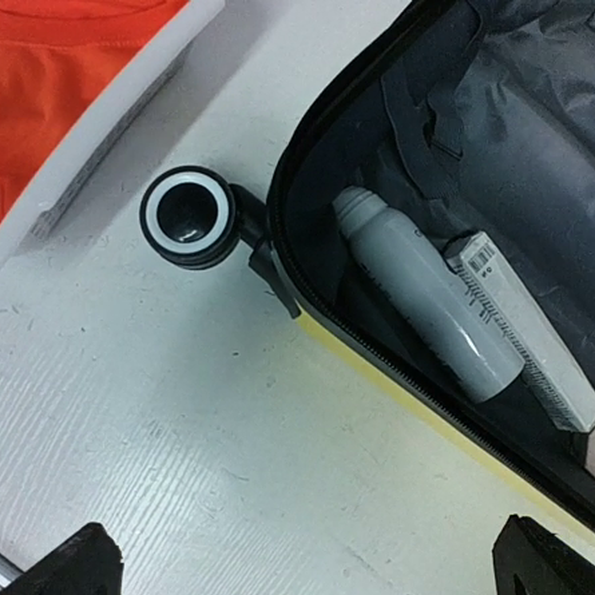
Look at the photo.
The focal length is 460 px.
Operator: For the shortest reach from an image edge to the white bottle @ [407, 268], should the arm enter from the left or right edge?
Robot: right
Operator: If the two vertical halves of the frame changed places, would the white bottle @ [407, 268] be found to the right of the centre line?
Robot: no
